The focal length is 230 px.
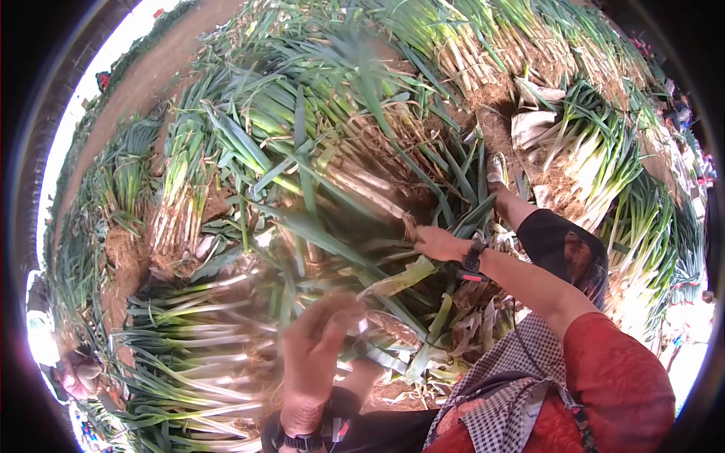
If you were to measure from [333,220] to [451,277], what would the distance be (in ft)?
1.120

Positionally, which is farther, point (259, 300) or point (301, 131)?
point (259, 300)

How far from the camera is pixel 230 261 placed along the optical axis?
0.778m

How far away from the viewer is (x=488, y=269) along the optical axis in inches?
14.87

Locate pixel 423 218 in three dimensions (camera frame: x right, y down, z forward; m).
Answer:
(0.145, -0.061, 0.629)

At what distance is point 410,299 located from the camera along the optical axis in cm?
54.0

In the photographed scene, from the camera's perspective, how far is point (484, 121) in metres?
0.757

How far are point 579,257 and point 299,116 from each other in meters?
0.809

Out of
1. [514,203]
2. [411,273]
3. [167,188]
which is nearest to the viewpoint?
[411,273]

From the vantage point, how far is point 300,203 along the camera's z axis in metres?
0.644

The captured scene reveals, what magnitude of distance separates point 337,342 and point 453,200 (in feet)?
1.788

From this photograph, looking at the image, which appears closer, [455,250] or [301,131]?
[455,250]

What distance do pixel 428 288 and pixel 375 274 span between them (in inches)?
5.36

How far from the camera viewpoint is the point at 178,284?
31.64 inches

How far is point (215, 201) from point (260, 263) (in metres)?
0.398

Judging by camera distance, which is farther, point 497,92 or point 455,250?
point 497,92

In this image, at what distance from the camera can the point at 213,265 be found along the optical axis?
0.767m

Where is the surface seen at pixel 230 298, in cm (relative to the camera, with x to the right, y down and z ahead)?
(-52.5, 21.5, 73.7)

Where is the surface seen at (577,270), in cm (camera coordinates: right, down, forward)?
(41.0, 5.9, 31.9)

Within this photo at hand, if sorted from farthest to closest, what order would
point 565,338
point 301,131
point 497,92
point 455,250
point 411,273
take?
1. point 497,92
2. point 301,131
3. point 411,273
4. point 455,250
5. point 565,338

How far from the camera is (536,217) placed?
43.9 centimetres

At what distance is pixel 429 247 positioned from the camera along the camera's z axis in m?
0.464

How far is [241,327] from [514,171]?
1124 millimetres
